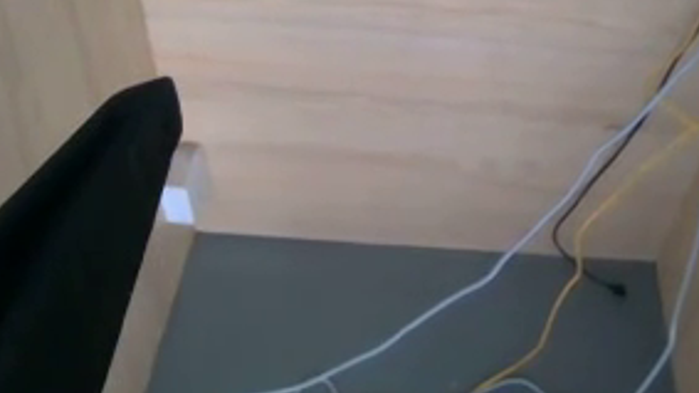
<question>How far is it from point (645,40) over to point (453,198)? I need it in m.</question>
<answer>0.39 m</answer>
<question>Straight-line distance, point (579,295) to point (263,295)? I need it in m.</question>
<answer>0.48 m</answer>
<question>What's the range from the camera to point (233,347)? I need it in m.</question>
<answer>1.24 m</answer>
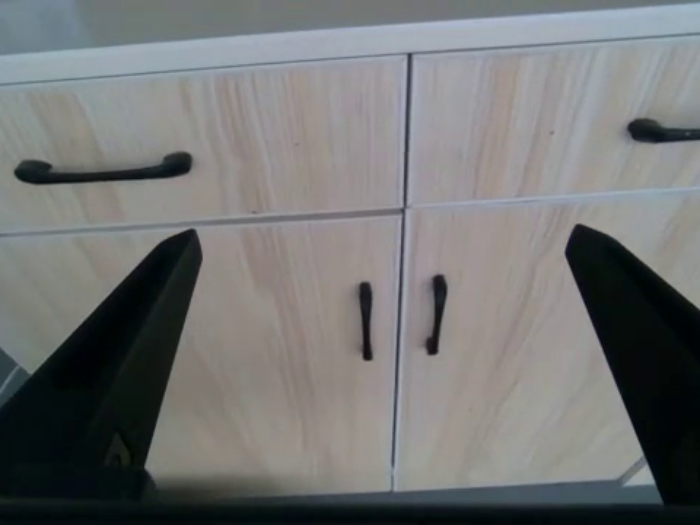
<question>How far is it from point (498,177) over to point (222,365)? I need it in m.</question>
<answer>0.42 m</answer>
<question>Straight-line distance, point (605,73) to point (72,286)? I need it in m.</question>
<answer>0.50 m</answer>
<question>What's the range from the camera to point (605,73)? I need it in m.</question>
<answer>0.33 m</answer>
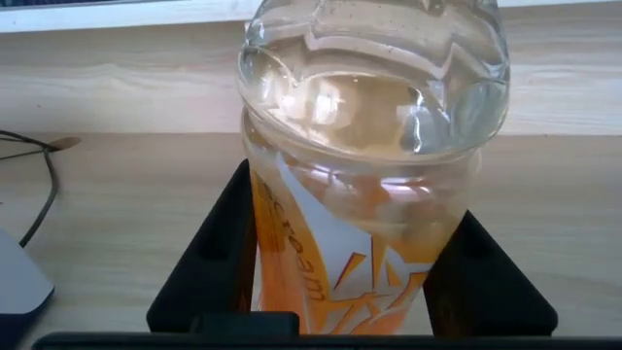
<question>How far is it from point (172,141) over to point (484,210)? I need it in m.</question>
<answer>0.40 m</answer>
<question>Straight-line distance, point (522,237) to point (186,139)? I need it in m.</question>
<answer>0.41 m</answer>
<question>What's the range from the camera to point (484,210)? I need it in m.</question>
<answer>0.29 m</answer>
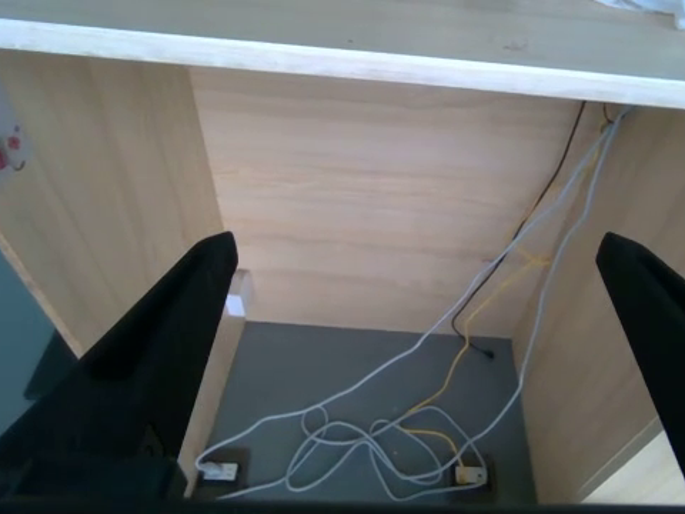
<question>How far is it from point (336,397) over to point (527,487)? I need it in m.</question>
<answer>0.49 m</answer>
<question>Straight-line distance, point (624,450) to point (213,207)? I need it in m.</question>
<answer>0.87 m</answer>
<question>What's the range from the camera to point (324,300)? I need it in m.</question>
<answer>1.26 m</answer>
